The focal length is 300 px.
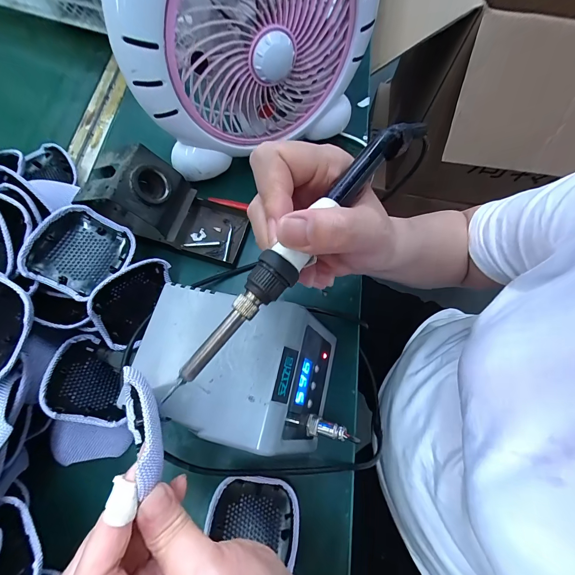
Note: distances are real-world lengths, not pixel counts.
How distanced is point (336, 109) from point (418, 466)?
439 mm

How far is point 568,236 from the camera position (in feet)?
0.746

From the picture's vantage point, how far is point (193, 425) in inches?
8.62

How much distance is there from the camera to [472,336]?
0.279 m

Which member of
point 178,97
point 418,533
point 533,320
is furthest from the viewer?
point 418,533

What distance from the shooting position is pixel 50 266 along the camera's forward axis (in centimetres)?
27.6

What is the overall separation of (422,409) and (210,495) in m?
0.245

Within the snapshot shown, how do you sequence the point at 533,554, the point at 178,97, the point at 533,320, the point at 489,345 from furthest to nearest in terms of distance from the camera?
the point at 178,97, the point at 489,345, the point at 533,320, the point at 533,554

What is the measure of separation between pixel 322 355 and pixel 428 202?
0.671 metres

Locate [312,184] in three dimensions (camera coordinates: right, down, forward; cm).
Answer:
(1.4, -5.8, 17.1)

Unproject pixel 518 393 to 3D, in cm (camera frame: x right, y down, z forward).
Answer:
(16.1, 7.4, 21.2)

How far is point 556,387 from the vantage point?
192mm

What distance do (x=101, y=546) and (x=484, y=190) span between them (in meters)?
0.875

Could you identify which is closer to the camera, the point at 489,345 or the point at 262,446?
the point at 262,446

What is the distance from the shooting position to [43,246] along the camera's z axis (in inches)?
10.81

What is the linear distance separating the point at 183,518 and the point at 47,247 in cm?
25.5

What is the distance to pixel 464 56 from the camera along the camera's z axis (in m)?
0.471

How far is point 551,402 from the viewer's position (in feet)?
0.629

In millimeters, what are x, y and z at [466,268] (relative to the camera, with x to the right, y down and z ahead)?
(201, -21, 341)

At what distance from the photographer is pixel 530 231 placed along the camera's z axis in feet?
0.842

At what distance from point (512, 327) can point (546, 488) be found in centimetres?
10.7

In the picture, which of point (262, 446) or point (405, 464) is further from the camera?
point (405, 464)

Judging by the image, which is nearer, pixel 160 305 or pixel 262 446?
pixel 262 446
